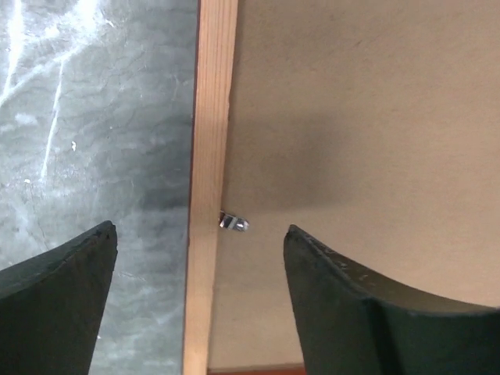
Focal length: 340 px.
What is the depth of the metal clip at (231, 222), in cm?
19.3
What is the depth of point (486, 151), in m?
0.192
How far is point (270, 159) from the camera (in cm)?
17.6
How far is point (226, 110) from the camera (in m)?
0.161
